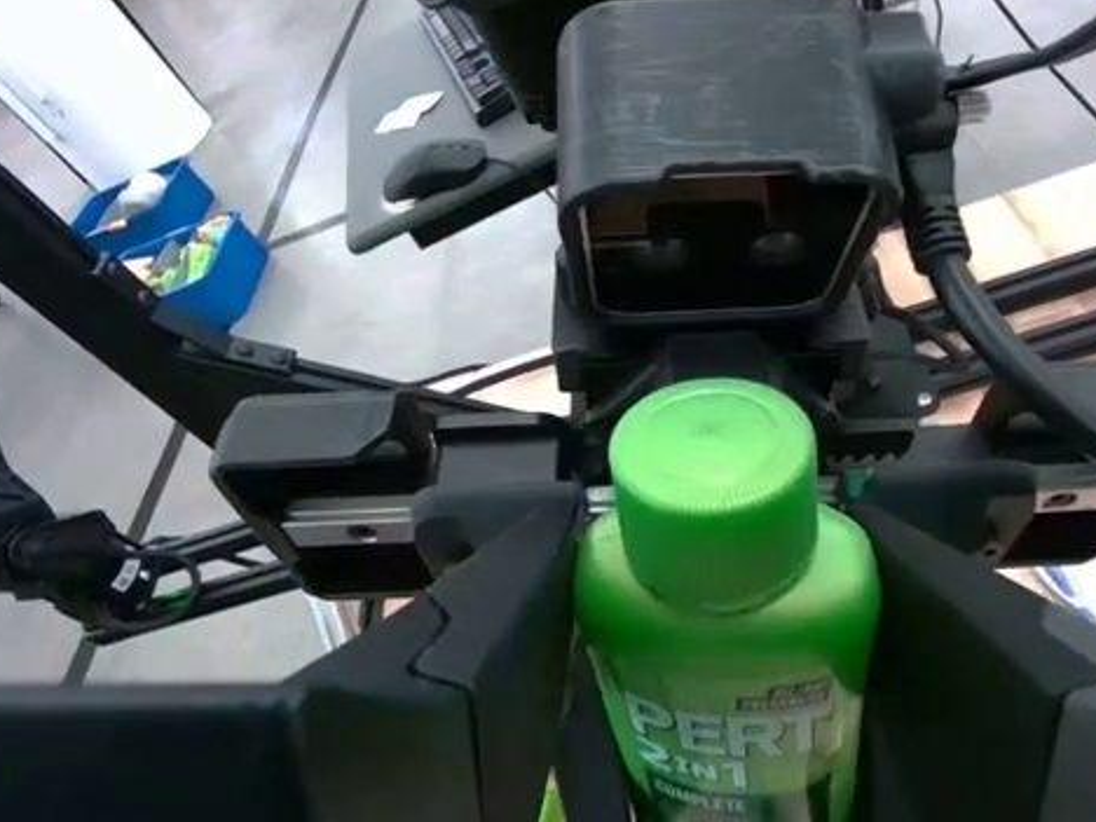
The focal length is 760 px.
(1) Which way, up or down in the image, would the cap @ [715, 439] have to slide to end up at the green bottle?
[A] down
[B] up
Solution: A
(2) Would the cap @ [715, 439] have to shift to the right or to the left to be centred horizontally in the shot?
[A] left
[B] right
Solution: A
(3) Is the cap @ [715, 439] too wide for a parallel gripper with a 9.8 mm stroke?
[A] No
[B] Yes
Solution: B
